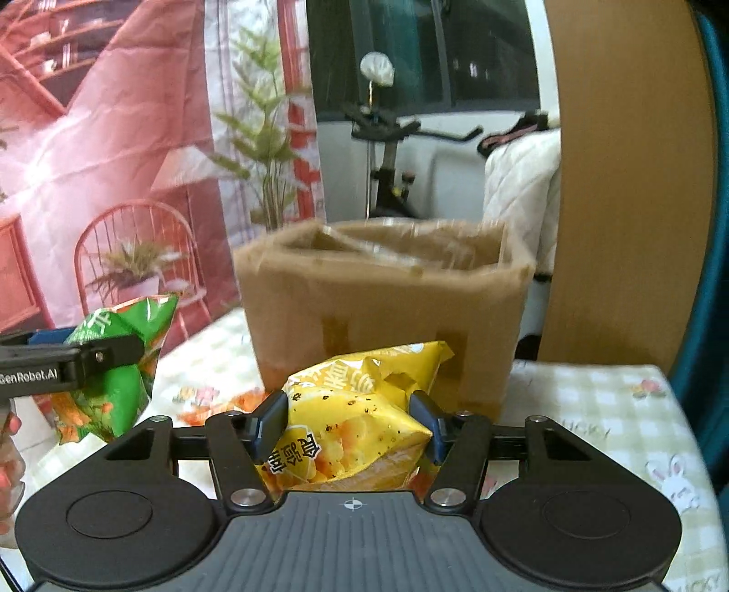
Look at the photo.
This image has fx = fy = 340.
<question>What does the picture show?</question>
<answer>A gripper holds a yellow snack bag in front of a cardboard box on a checked tablecloth, with another gripper holding a green bag at the left and an exercise bike behind.</answer>
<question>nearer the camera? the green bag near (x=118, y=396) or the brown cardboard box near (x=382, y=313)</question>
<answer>the green bag</answer>
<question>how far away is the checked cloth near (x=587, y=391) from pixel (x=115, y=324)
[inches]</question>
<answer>22.5 inches</answer>
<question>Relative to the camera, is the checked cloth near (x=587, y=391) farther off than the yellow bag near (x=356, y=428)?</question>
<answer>yes</answer>
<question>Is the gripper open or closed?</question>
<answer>Partly open, around a bag.</answer>
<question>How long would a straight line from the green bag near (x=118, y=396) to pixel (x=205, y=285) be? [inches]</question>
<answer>37.8 inches</answer>
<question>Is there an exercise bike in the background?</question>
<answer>Yes, a dark exercise bike stands by the window.</answer>
